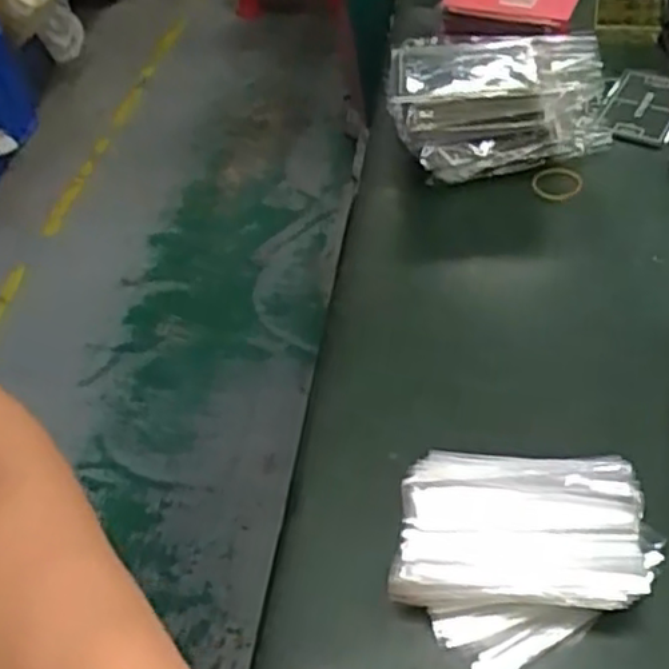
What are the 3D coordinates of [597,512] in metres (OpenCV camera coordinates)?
(0.113, 0.076, 0.344)

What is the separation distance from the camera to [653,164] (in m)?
0.532

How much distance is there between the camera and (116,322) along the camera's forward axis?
166.8cm

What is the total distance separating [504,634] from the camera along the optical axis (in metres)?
0.332

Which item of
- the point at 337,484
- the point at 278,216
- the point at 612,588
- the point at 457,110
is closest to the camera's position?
the point at 612,588

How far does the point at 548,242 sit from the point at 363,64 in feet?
1.289

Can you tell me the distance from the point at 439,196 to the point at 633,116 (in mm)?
159

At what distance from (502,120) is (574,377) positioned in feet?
0.599

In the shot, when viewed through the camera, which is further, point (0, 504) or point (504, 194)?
point (504, 194)

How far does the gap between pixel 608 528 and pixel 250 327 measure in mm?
1275

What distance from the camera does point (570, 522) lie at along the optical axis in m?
0.345

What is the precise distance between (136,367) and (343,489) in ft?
4.022

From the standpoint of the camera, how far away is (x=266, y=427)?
142.6 centimetres

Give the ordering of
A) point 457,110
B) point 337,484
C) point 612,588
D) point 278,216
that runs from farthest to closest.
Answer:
point 278,216
point 457,110
point 337,484
point 612,588

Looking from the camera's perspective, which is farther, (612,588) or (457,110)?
(457,110)

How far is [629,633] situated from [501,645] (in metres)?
0.052

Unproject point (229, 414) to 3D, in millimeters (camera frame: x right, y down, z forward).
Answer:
(-164, 134, 1455)

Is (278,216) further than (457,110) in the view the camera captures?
Yes

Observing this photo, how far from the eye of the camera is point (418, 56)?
541mm

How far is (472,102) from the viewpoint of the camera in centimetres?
50.9

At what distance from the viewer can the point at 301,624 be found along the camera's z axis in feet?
1.173

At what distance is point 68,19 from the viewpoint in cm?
226.6

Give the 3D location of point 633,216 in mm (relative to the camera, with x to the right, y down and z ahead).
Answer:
(187, -74, 500)
